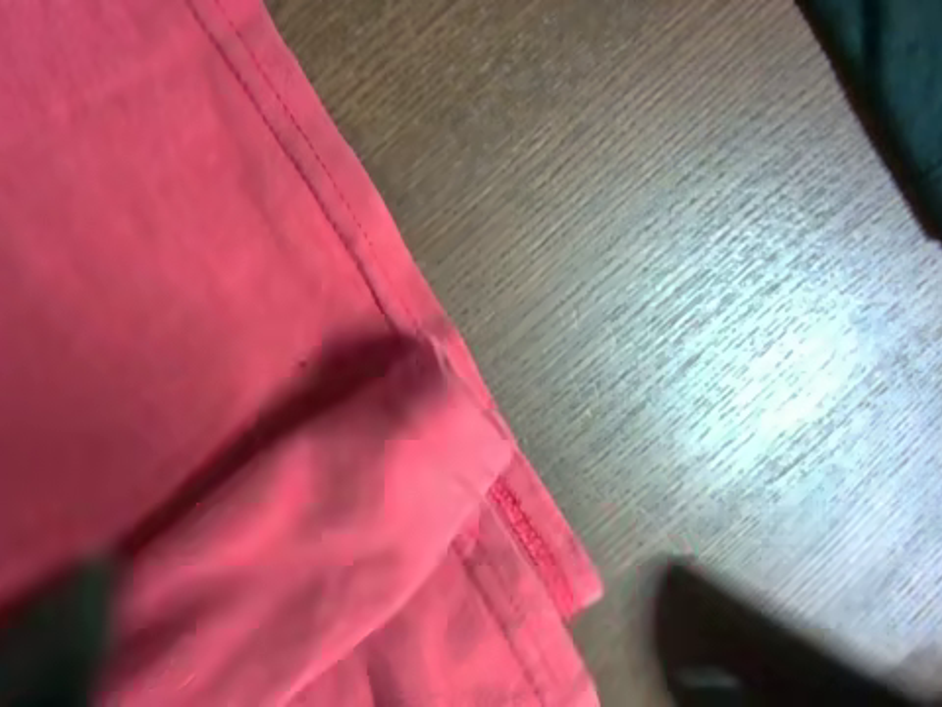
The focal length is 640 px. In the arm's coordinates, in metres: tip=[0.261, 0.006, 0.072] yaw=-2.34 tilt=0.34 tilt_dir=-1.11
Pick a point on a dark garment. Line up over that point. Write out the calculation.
Dark garment: pixel (919, 50)
Going straight down, the gripper lands at: (347, 455)
Gap right in the picture ≈ 0.158 m
Gap up in the picture ≈ 0.110 m
Picture right, in the arm's axes = (cos(yaw), sin(yaw)) = (cos(-2.34), sin(-2.34)) = (-0.696, -0.718)
Picture up, in the arm's axes = (-sin(yaw), cos(yaw)) = (0.718, -0.696)
Move = gap right · picture right + gap up · picture up = 0.158 · (-0.696, -0.718) + 0.110 · (0.718, -0.696) = (-0.031, -0.190) m
New position = tip + move = (0.261, 0.006) + (-0.031, -0.190) = (0.230, -0.184) m
Distance to move = √((-0.031)² + (-0.190)²) = 0.193 m
Already lined up (within 0.02 m)? 0.193 ≥ 0.02, so no
